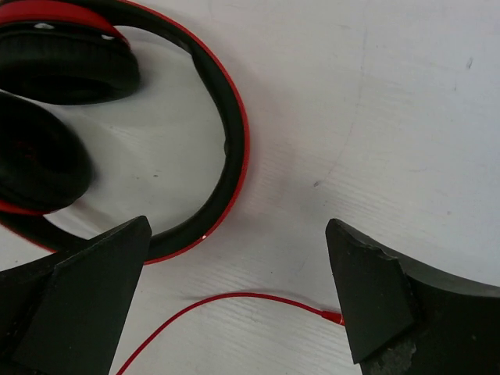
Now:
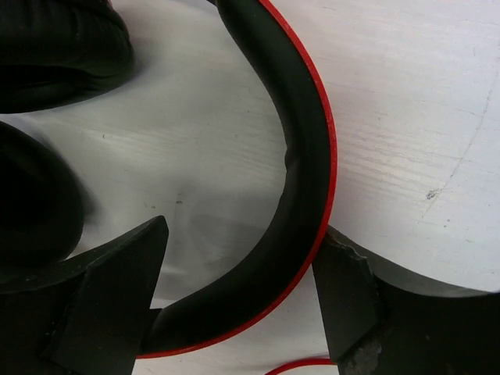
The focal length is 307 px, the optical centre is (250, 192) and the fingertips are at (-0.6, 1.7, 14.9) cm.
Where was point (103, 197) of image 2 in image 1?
[105, 168]
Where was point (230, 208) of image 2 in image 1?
[188, 182]
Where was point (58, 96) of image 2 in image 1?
[88, 97]
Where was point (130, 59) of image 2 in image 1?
[138, 80]
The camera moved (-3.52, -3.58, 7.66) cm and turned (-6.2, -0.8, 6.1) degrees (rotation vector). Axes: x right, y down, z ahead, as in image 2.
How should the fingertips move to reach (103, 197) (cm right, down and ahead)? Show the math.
Same point in image 1: (105, 168)
Lens distortion: small
Corrected for the turn = (105, 168) rotated by (6.2, 0.8, -6.1) degrees = (105, 150)
Shift in y = 150 − 197 = -47 px
Pixels from centre = 150 − 192 = -42 px
Depth = (focal length × move down − pixels from centre × move ahead) / shift = (307 × (-3.58) − (-42) × 7.66) / (-47) = (-1099.06 − (-321.72)) / (-47) = -777.34 / (-47) = 16.5 cm
Right of the camera = (x − centre x) × depth / focal length = (103 − 250) × 16.5 / 307 = -7.9 cm
Down from the camera = (y − centre y) × depth / focal length = (197 − 192) × 16.5 / 307 = 0.3 cm
Offset = (right, down, depth) − fingertips = (-7.9, 0.3, 16.5) − (-0.6, 1.7, 14.9) = (-7.3, -1.4, 1.6) cm
Between the fingers? no
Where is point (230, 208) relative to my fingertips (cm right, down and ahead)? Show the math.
Same point in image 1: (188, 182)
Lens distortion: small
Corrected for the turn = (188, 182) rotated by (6.2, 0.8, -6.1) degrees = (189, 155)
Shift in y = 155 − 208 = -53 px
Pixels from centre = 155 − 192 = -37 px
Depth = (focal length × move down − pixels from centre × move ahead) / shift = (307 × (-3.58) − (-37) × 7.66) / (-53) = (-1099.06 − (-283.42)) / (-53) = -815.64 / (-53) = 15.4 cm
Right of the camera = (x − centre x) × depth / focal length = (230 − 250) × 15.4 / 307 = -1.0 cm
Down from the camera = (y − centre y) × depth / focal length = (208 − 192) × 15.4 / 307 = 0.8 cm
Offset = (right, down, depth) − fingertips = (-1.0, 0.8, 15.4) − (-0.6, 1.7, 14.9) = (-0.4, -0.9, 0.5) cm
Between the fingers? maybe
